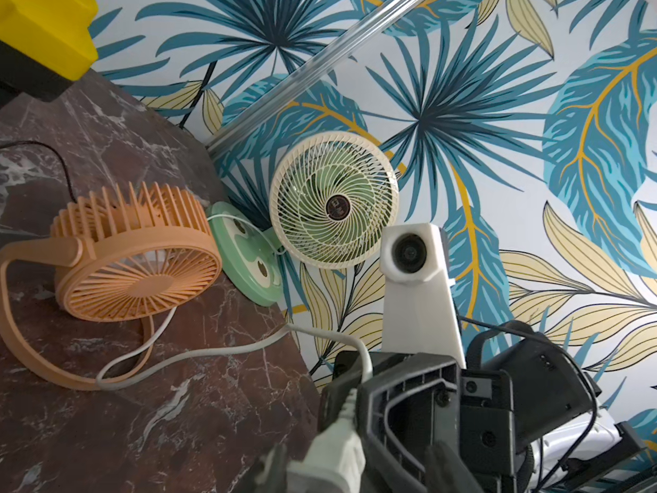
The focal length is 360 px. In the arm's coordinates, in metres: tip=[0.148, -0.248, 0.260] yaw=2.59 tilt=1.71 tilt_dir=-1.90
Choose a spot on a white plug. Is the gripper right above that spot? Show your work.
White plug: pixel (332, 479)
Going straight down, the gripper lands at: (331, 470)
Error right in the image ≈ 0.001 m
Error up in the image ≈ -0.002 m
Image right, in the arm's axes = (cos(yaw), sin(yaw)) = (cos(2.59), sin(2.59)) = (-0.852, 0.524)
Image up, in the arm's axes = (-sin(yaw), cos(yaw)) = (-0.524, -0.852)
Move = error right × image right + error up × image up = 0.001 × (-0.852, 0.524) + (-0.002) × (-0.524, -0.852) = (0.000, 0.002) m
New position = tip + move = (0.148, -0.248) + (0.000, 0.002) = (0.148, -0.246) m
Length of the move = √(0.000² + 0.002²) = 0.002 m
Lined up (within 0.02 m)? 0.002 < 0.02, so yes
